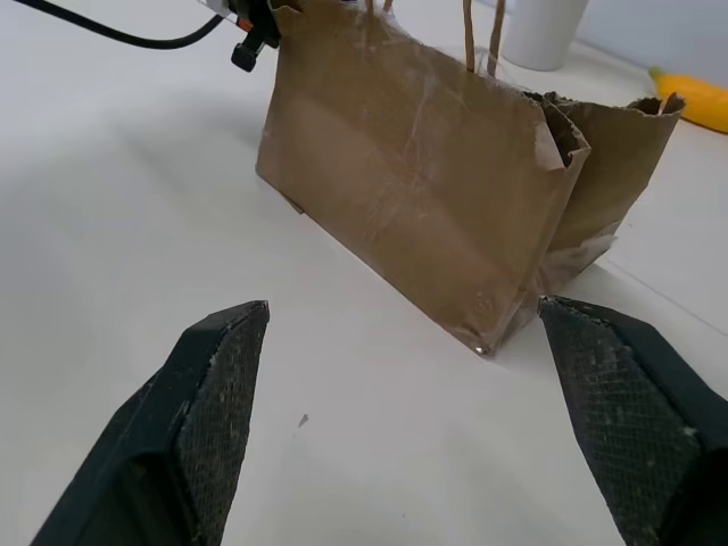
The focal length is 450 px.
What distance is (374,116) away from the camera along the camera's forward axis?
0.820 ft

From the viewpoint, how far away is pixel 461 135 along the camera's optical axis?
0.217 meters

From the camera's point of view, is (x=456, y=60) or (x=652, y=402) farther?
(x=456, y=60)

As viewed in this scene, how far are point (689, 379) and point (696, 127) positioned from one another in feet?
1.962

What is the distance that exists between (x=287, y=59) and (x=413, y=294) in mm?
166

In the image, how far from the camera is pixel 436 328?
0.870 ft

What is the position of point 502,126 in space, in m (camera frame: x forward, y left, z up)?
(0.200, -0.064, 0.064)

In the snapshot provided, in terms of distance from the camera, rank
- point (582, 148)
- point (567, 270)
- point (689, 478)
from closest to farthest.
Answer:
point (689, 478)
point (582, 148)
point (567, 270)

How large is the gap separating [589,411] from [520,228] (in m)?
0.139

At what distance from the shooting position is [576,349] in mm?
87

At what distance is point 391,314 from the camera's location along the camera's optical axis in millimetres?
269

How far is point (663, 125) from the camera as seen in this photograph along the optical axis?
0.199m

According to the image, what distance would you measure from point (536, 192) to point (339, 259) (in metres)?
0.137

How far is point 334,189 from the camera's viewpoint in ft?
0.944

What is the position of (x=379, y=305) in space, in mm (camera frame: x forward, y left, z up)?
(273, -13, -21)

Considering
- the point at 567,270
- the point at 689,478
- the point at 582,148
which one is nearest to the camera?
the point at 689,478

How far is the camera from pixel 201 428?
65mm

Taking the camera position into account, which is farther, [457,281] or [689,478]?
[457,281]

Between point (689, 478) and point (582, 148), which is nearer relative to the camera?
point (689, 478)

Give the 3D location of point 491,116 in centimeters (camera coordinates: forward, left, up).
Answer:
(20.3, -6.1, 7.0)

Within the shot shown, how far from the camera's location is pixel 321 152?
0.941 ft

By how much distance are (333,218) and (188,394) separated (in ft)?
0.782
